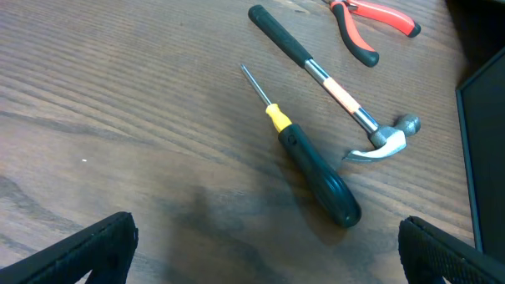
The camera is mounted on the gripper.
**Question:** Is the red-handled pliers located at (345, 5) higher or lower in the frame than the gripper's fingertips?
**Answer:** Higher

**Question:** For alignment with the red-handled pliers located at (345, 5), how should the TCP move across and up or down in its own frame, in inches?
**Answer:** Right 3.1 inches and up 2.7 inches

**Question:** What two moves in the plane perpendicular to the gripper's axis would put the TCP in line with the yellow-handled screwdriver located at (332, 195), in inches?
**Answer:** Right 1.6 inches and down 1.4 inches

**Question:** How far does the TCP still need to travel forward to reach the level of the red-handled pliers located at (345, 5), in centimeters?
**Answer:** 23.4 centimeters

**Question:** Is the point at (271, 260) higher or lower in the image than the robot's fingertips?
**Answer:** Lower

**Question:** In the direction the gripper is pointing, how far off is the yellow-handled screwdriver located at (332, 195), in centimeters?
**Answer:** 6.4 centimeters

